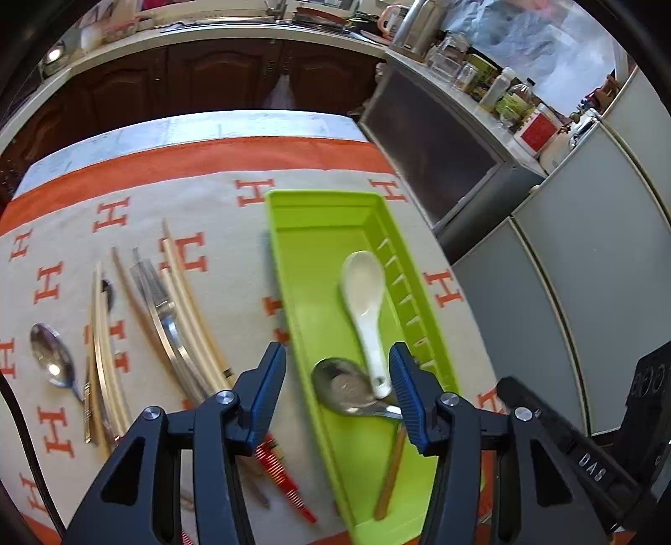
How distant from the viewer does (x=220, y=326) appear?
0.627 feet

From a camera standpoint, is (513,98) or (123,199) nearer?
(123,199)

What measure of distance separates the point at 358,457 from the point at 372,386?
2.41 inches

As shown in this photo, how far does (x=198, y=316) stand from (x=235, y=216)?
111mm

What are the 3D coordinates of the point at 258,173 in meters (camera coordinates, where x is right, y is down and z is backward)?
(-0.090, -0.133, -0.278)

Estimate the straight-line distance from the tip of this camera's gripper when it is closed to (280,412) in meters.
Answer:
0.086

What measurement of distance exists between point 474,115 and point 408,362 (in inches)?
24.31

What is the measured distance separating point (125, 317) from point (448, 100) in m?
0.766

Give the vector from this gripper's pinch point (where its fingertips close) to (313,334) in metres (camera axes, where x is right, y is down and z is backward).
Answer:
(-0.017, 0.006, -0.080)

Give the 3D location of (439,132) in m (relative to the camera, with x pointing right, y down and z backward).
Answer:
(0.287, -0.416, -0.573)

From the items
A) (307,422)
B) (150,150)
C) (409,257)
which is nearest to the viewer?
(307,422)

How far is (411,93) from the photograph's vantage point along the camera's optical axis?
609mm

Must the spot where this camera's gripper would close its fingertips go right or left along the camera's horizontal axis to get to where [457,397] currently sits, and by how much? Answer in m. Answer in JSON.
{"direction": "right", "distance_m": 0.043}

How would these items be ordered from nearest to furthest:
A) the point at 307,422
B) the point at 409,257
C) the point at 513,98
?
the point at 307,422
the point at 409,257
the point at 513,98

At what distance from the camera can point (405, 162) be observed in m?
0.712

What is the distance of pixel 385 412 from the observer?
7.23 inches

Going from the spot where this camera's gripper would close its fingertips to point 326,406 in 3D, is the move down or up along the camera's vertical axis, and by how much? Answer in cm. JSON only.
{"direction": "down", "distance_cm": 5.9}

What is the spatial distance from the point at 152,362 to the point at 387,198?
1.052ft

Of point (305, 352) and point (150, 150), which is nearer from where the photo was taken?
point (305, 352)

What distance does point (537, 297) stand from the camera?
1.407ft

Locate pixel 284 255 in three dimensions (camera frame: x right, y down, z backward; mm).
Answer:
(-46, -28, -235)

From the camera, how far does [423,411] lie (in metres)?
0.074

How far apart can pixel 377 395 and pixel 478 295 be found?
516mm

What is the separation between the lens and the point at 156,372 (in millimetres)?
157

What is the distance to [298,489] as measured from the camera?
149 mm

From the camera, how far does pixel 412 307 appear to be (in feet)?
0.723

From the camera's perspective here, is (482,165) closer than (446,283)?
No
